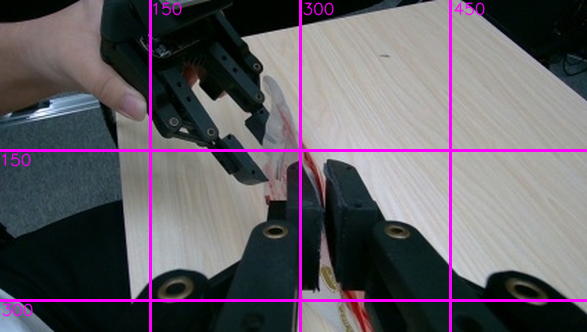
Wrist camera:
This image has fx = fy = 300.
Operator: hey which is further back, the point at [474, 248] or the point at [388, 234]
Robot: point at [474, 248]
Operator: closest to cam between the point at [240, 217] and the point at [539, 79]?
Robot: point at [240, 217]
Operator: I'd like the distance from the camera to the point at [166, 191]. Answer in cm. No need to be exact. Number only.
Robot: 32
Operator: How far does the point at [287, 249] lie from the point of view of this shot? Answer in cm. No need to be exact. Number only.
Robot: 7
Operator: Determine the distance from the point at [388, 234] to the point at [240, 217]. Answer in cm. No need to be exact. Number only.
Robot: 25
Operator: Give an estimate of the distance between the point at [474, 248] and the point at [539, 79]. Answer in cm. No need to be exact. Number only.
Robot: 30
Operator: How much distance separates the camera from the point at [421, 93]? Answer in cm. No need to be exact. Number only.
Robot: 41
